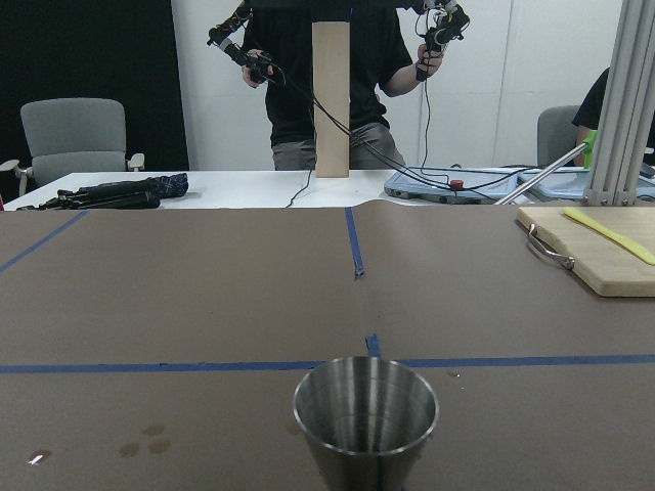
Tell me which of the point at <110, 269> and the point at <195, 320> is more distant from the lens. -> The point at <110, 269>
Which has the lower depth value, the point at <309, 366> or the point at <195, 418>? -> The point at <195, 418>
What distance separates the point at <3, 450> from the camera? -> 29.0 centimeters
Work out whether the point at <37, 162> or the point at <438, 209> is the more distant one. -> The point at <37, 162>
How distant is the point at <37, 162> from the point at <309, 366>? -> 231.3 centimeters
